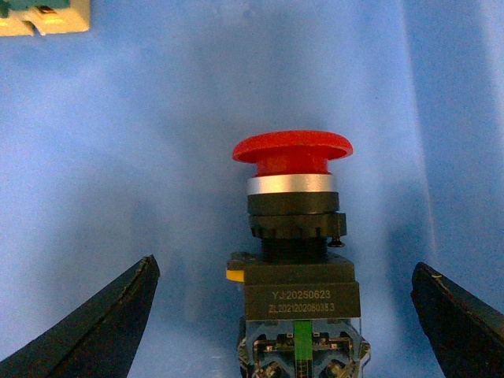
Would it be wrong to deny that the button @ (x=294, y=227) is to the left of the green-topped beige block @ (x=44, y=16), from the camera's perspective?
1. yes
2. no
2.

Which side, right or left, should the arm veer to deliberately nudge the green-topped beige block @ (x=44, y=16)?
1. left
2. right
1.

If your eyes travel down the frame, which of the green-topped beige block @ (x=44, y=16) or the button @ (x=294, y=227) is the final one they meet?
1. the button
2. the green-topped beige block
1.

